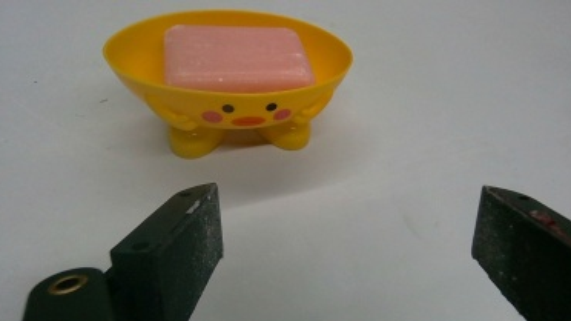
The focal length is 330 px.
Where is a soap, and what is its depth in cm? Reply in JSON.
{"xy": [234, 59], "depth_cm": 17.2}
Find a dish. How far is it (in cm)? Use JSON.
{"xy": [226, 105], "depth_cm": 15.8}
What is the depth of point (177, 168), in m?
0.193
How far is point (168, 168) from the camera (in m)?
0.192
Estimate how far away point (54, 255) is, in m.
0.154
